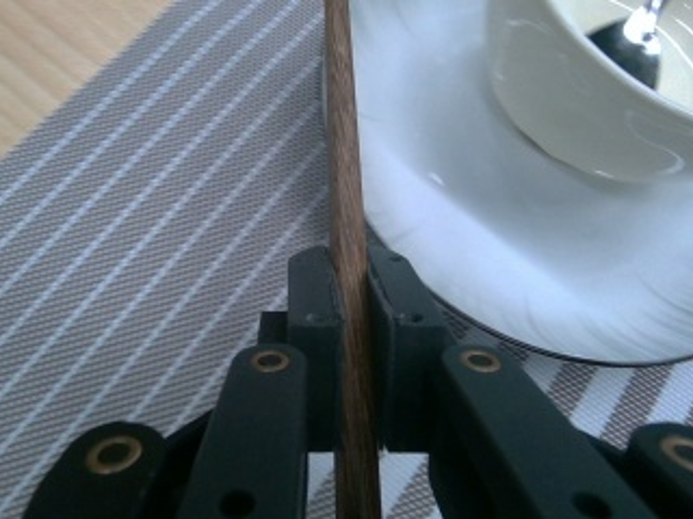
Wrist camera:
Query: If I'm looking through this camera, how far away is the spot at pixel column 375, row 130 in centimeters? Reply in plain English.
Result: About 17.9cm from the camera.
Query: depth check: the spot at pixel column 293, row 377 vs the white saucer at column 449, row 249, which is farther
Reply in plain English.
Result: It's the white saucer at column 449, row 249.
Query: How far does the camera sit from the spot at pixel column 1, row 334 in centimeters? Reply in plain English.
Result: Depth: 14.8cm.
Query: What's the 3D distance the spot at pixel column 276, row 264 to the white saucer at column 449, row 249 in centimeters? Reply in plain English.
Result: My estimate is 6.2cm.
